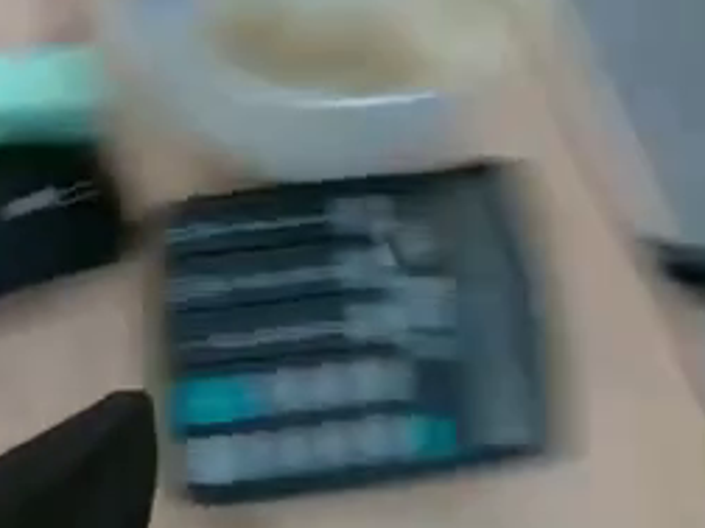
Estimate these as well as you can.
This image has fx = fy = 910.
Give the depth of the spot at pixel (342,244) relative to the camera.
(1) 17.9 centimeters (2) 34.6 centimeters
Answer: (2)
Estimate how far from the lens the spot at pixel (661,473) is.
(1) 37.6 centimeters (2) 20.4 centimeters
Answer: (1)
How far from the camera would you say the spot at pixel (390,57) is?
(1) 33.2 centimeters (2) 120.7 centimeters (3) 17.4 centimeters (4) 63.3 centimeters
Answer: (1)
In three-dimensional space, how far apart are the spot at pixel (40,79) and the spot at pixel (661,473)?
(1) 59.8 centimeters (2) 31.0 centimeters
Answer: (2)
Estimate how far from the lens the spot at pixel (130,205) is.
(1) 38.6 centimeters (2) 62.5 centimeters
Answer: (1)
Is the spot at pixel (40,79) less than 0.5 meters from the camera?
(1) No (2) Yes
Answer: (2)
